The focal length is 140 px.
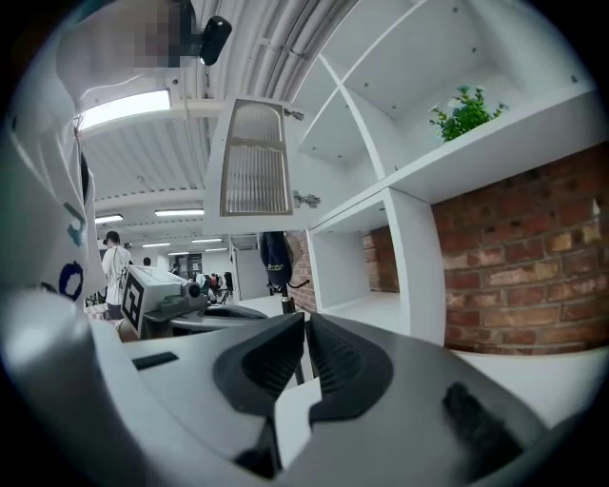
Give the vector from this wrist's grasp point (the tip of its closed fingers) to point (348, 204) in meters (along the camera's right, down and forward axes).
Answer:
(0.097, -0.136, 0.184)

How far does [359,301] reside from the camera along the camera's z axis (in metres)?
0.425

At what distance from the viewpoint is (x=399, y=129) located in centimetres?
32.9

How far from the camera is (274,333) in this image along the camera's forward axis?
7.6 cm

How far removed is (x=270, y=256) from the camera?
676 mm

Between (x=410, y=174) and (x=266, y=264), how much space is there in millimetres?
661

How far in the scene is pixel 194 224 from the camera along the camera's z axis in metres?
3.709

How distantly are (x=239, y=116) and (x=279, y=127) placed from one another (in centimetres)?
16.9

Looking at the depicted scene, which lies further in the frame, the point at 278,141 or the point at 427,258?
the point at 278,141

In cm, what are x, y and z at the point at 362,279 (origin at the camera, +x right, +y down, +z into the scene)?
(20.6, 13.1, 50.2)

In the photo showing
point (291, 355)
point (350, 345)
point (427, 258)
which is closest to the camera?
point (350, 345)

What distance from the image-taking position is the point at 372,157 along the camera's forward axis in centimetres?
21.6

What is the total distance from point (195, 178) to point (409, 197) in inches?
128.46

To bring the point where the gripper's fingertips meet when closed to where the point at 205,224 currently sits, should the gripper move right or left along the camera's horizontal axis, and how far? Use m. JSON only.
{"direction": "left", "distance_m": 0.258}

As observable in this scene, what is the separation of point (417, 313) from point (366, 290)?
320 millimetres

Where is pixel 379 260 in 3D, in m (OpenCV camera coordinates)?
(0.305, 0.068, 0.560)

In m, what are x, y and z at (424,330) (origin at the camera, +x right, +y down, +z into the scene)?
(0.228, 0.167, 0.203)

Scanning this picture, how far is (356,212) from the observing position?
0.920ft

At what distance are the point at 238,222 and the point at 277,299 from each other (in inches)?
66.02

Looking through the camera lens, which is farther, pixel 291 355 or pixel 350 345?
pixel 291 355

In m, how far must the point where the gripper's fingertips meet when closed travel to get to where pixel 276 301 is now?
1.814

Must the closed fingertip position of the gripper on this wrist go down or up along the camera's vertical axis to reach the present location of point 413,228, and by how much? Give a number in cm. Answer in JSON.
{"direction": "up", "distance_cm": 8.1}

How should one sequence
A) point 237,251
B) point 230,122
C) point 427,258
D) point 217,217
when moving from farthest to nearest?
point 237,251, point 230,122, point 217,217, point 427,258

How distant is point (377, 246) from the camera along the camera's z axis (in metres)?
0.567

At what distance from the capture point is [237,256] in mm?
2230

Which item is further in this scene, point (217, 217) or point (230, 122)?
point (230, 122)

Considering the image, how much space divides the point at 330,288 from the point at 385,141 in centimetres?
42.1
